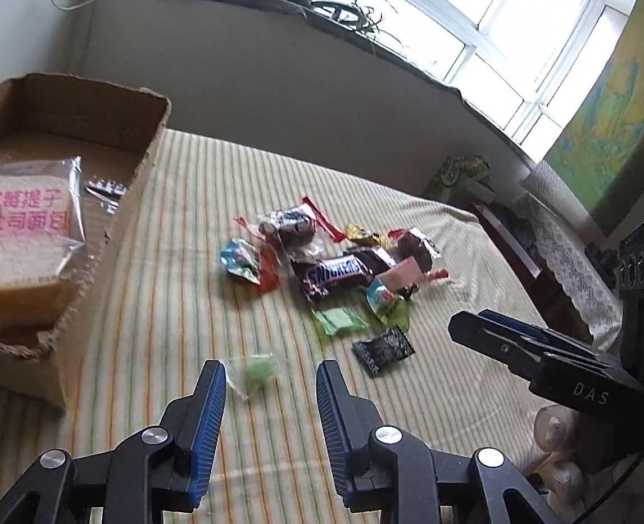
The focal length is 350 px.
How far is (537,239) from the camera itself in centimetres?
123.3

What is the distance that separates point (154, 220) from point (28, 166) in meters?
0.11

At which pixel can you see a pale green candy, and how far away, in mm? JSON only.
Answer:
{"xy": [258, 371], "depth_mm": 194}

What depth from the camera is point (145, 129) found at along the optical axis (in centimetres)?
26.8

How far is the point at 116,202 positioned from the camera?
0.23 meters

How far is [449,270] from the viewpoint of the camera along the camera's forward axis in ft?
1.41

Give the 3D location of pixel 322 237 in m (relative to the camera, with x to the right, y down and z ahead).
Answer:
(0.000, -0.022, 0.307)

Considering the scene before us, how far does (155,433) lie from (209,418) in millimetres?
17

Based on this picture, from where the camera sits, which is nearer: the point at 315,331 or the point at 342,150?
the point at 315,331

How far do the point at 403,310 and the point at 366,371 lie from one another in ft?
0.24

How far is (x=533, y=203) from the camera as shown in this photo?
1.26 metres

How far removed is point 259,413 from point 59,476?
0.440 ft

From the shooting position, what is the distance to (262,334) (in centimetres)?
21.4

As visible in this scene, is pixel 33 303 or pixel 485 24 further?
pixel 485 24

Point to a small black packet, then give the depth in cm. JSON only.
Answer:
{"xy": [383, 350], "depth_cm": 24.9}

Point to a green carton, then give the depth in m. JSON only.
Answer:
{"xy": [458, 175], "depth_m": 1.033}

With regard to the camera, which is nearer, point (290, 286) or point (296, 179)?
point (290, 286)

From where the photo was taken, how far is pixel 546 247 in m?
1.20

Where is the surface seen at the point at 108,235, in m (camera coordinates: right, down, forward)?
(-0.092, -0.013, 0.130)

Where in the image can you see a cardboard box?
(98, 251)

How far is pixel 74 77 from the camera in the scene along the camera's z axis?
21.8 centimetres
